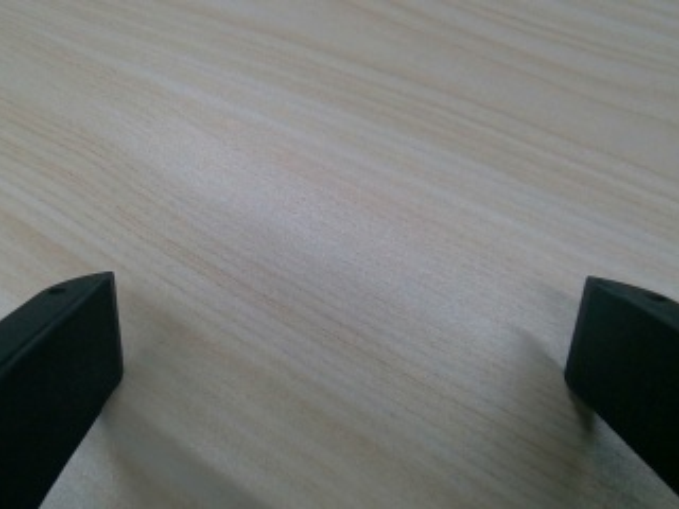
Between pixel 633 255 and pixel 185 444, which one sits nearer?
pixel 185 444

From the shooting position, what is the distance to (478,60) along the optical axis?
146 mm

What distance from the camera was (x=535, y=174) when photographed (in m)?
0.13

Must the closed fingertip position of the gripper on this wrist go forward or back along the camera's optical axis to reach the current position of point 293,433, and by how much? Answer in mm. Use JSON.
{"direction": "back", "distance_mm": 18}

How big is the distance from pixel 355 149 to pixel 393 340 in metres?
0.05

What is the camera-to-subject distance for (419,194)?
4.84 inches

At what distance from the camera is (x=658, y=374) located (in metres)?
0.07

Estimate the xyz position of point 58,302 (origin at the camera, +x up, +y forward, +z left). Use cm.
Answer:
(-0.7, 6.4, 4.1)

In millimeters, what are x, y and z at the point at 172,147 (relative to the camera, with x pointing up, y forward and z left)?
(29, 123, 46)

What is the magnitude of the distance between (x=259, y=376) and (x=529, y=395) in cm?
5.8

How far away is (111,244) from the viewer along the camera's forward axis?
10.8cm

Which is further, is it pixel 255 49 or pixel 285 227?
pixel 255 49

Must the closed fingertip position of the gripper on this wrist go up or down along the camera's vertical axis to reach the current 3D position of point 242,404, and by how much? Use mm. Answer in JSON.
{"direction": "down", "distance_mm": 25}

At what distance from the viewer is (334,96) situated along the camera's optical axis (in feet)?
0.44

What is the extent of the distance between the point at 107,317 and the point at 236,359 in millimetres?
34

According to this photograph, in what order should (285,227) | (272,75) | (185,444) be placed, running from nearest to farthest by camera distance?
(185,444), (285,227), (272,75)

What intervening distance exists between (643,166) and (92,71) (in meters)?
0.16

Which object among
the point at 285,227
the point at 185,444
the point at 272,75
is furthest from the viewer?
the point at 272,75

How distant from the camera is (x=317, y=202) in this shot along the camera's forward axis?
0.390ft

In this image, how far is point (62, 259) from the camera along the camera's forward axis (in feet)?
0.35

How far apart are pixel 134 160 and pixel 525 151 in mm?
107

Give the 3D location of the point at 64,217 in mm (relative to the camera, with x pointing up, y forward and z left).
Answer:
(9, 110, 70)

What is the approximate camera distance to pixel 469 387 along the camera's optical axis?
0.10 metres

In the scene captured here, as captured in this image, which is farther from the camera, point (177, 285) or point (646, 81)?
point (646, 81)

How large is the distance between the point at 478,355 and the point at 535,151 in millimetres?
62

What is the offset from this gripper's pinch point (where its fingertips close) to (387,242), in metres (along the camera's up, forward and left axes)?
(0.009, 0.003, -0.013)

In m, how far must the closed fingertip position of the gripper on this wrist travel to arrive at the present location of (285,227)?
0.02
